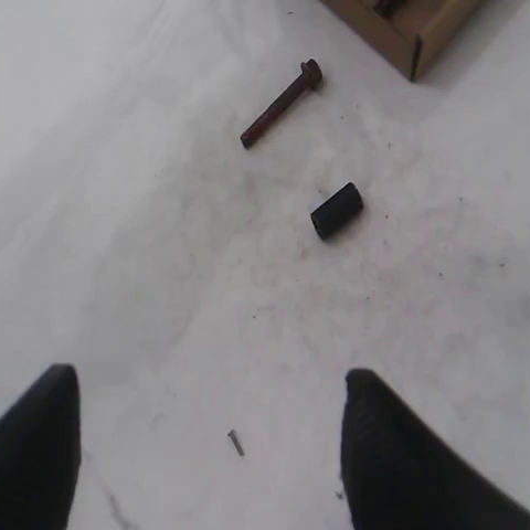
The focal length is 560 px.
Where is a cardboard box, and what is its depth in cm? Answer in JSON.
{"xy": [428, 33], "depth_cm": 31.6}
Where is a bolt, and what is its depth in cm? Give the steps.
Position in the image: (310, 77)
Endpoints: (248, 148), (317, 65)
Size in the image = √((317 - 248)² + (148 - 65)²) = 108 px
Actual size ≈ 6.6 cm
Distance from the camera = focal length × actual size / size in the image = 560 × 6.6 / 108 = 34.2 cm
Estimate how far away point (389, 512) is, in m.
0.10
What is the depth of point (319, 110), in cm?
34.6
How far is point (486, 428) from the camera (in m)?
0.28
